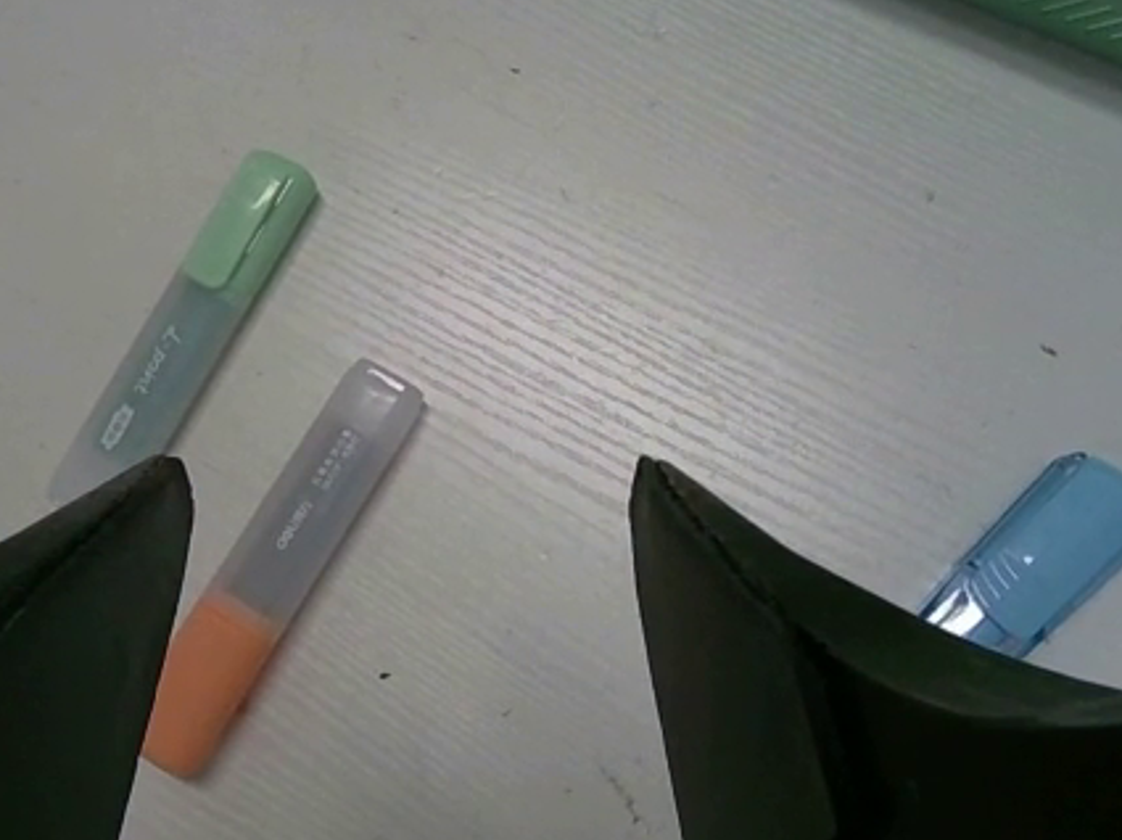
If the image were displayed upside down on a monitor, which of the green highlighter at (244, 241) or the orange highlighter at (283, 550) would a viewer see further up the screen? the orange highlighter
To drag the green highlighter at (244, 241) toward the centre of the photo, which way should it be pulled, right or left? right
